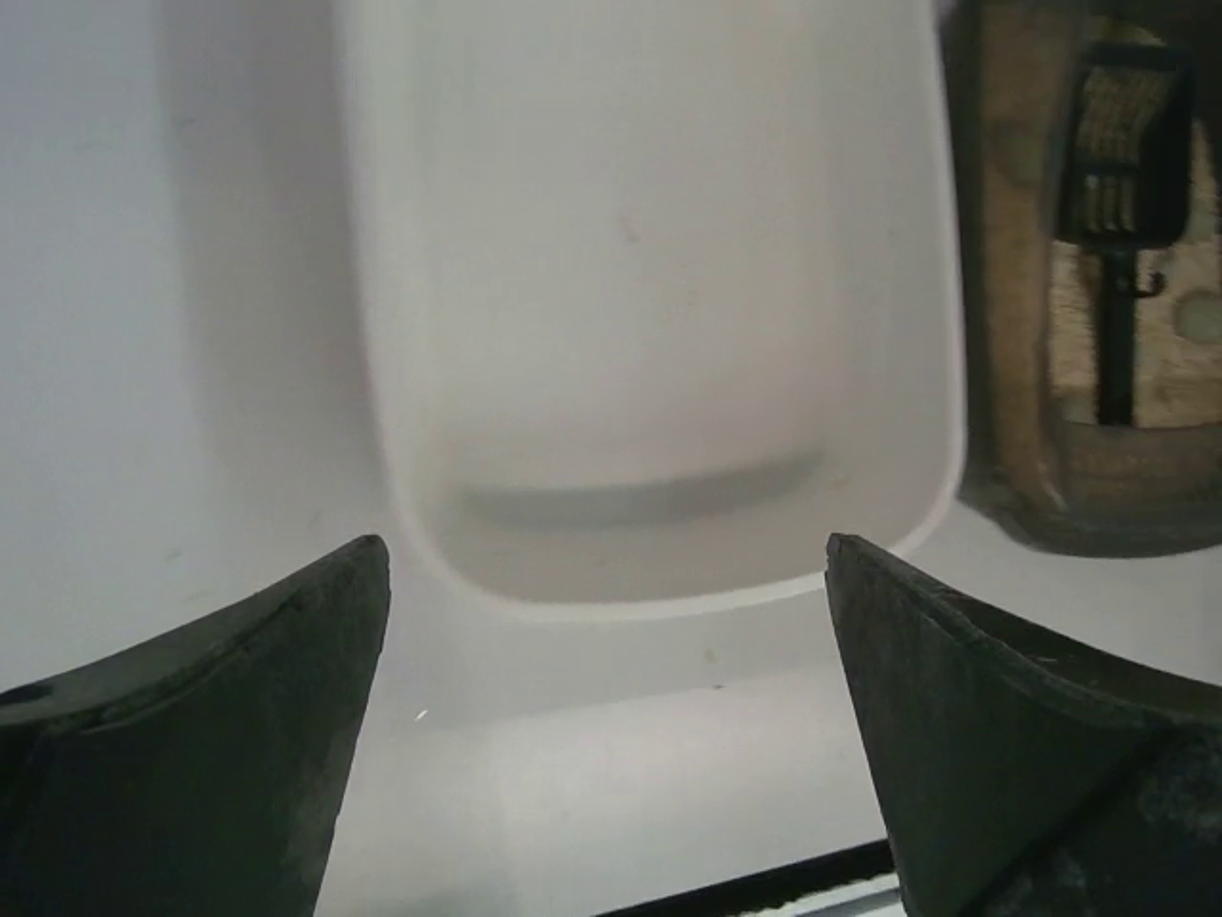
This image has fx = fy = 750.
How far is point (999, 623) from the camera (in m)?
0.096
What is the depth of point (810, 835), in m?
0.430
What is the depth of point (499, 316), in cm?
37.7
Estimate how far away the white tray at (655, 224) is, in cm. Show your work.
True span: about 28.9 cm
Opposite edges: (367, 317), (958, 283)
Span in the image = sqrt((958 - 367)^2 + (317 - 283)^2) = 592 px
Depth = focal length * true span / span in the image = 750 * 28.9 / 592 = 36.6 cm
